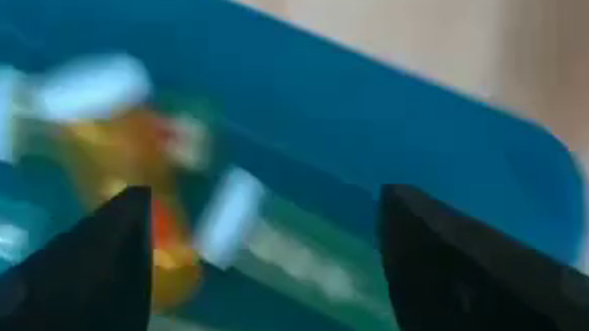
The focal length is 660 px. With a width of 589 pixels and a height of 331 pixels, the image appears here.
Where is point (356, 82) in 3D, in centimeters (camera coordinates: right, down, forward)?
(1.3, -1.8, 14.5)

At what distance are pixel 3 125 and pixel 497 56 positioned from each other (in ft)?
0.51

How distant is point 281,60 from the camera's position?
146 millimetres

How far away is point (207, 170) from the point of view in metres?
0.19

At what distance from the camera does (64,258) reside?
0.08m

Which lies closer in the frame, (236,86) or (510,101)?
(236,86)

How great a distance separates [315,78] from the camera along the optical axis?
0.15 metres

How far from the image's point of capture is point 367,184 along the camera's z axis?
203mm

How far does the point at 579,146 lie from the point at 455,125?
0.09 meters

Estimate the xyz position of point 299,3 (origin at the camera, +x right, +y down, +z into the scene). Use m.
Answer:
(0.001, -0.053, 0.215)

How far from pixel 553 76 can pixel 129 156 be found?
0.14 meters

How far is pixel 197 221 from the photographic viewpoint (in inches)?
7.37

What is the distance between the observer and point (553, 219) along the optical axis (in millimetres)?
148

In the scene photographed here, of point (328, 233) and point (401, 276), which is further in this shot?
point (328, 233)

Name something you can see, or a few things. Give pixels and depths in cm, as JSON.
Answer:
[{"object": "basket", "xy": [414, 135], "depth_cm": 15.2}]

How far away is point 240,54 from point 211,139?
49 mm

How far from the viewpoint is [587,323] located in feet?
0.22

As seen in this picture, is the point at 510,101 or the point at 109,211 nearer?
the point at 109,211
